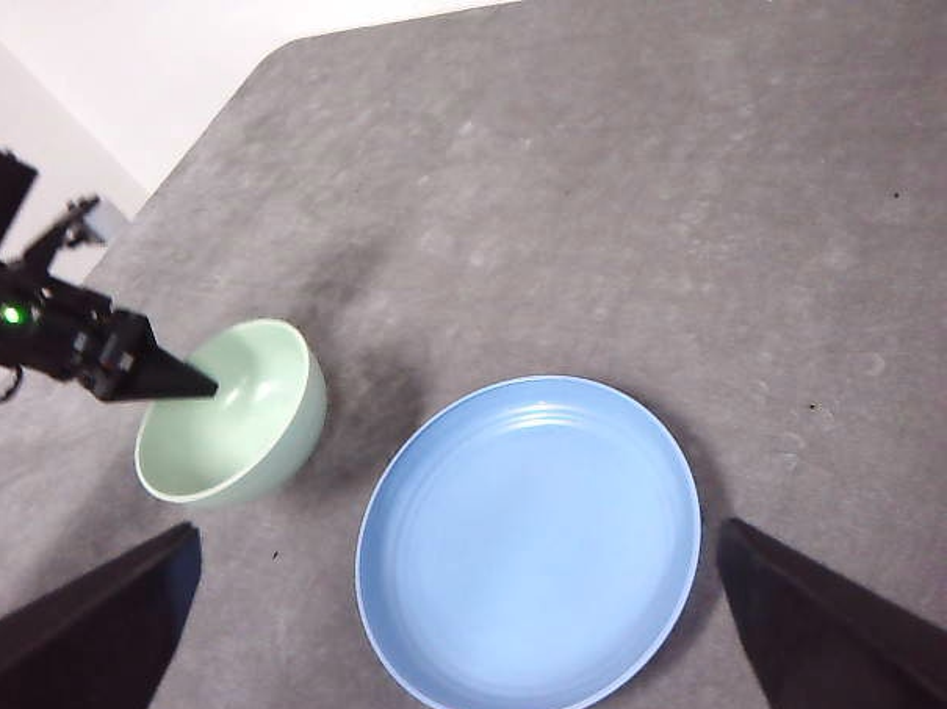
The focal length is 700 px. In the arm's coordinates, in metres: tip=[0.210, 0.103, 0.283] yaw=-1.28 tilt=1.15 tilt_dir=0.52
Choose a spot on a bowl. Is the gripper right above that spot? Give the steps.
Bowl: at (229, 446)
Going straight down, the gripper lands: below the picture
Offset right in the picture ≈ -0.285 m
Offset up in the picture ≈ 0.237 m
Picture right, in the arm's axes = (cos(yaw), sin(yaw)) = (cos(-1.28), sin(-1.28)) = (0.287, -0.958)
Picture up, in the arm's axes = (-sin(yaw), cos(yaw)) = (0.958, 0.287)
Move = offset right × picture right + offset up × picture up = -0.285 × (0.287, -0.958) + 0.237 × (0.958, 0.287) = (0.145, 0.341) m
Goal = tip + move = (0.210, 0.103) + (0.145, 0.341) = (0.355, 0.444) m
Distance to move = √(0.145² + 0.341²) = 0.371 m
Lined up (within 0.02 m)? 0.371 ≥ 0.02, so no
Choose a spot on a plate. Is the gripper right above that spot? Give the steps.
Plate: at (528, 551)
Going straight down, the gripper lands: below the picture
Offset right in the picture ≈ -0.079 m
Offset up in the picture ≈ 0.130 m
Picture right, in the arm's axes = (cos(yaw), sin(yaw)) = (cos(-1.28), sin(-1.28)) = (0.287, -0.958)
Picture up, in the arm's axes = (-sin(yaw), cos(yaw)) = (0.958, 0.287)
Move = offset right × picture right + offset up × picture up = -0.079 × (0.287, -0.958) + 0.130 × (0.958, 0.287) = (0.102, 0.113) m
Goal = tip + move = (0.210, 0.103) + (0.102, 0.113) = (0.312, 0.216) m
Distance to move = √(0.102² + 0.113²) = 0.152 m
Lined up (within 0.02 m)? 0.152 ≥ 0.02, so no
